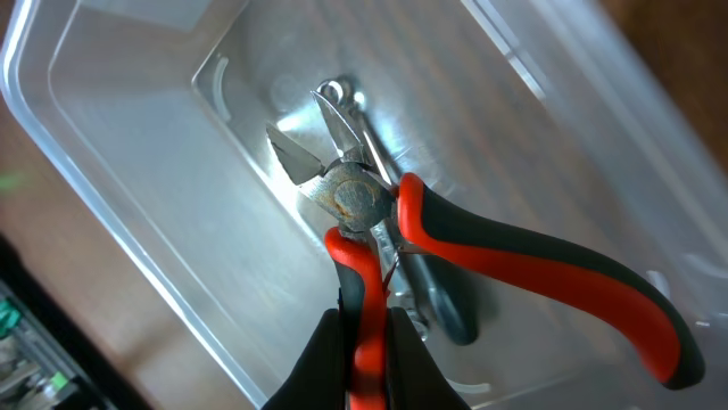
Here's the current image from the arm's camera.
Query: Let me know the depth of pixel 240,230.
A) 3 inches B) 5 inches C) 11 inches
Result: C
Query: Between pixel 661,60 and pixel 209,79, which is further from where the shot was taken?
A) pixel 661,60 B) pixel 209,79
Result: B
Query: Measure the straight-line distance from pixel 129,320 to pixel 691,131.
A) 35 inches B) 8 inches C) 17 inches D) 72 inches
Result: C
Query: Is the distance from the camera to pixel 298,68 smaller than the distance from the camera to pixel 314,298?
A) Yes B) No
Result: A
Query: Judging from the image, how far is pixel 298,68 from pixel 314,298?
A) 6 inches B) 4 inches
Result: A
Query: Any idea how far pixel 209,79 is from pixel 661,60?
A) 38 inches B) 76 inches C) 19 inches D) 10 inches
Result: D
Query: Is it pixel 129,320 or pixel 691,131 that's farther from the camera?
A) pixel 129,320 B) pixel 691,131
Result: A
